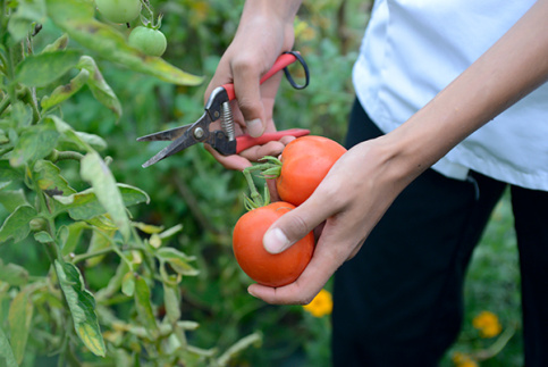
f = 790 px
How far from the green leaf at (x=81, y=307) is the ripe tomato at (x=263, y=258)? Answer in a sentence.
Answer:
The actual distance between the ripe tomato at (x=263, y=258) and the green leaf at (x=81, y=307) is close to 0.164 metres.
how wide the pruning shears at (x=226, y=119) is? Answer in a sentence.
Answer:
From the image, the width of the pruning shears at (x=226, y=119) is estimated at 0.065 metres.
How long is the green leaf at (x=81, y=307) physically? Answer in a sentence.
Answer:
The actual length of the green leaf at (x=81, y=307) is close to 0.079 metres.
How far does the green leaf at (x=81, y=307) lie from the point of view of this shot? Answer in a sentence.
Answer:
Looking through the camera, the green leaf at (x=81, y=307) is about 0.614 metres away.
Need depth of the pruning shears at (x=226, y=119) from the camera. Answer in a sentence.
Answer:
The image puts the pruning shears at (x=226, y=119) at a depth of 0.804 metres.
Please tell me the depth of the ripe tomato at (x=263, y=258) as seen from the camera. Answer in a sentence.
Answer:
The camera sees the ripe tomato at (x=263, y=258) at a depth of 0.691 metres.
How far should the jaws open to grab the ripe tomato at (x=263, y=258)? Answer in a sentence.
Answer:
From the image, the width of the ripe tomato at (x=263, y=258) is estimated at 0.073 metres.
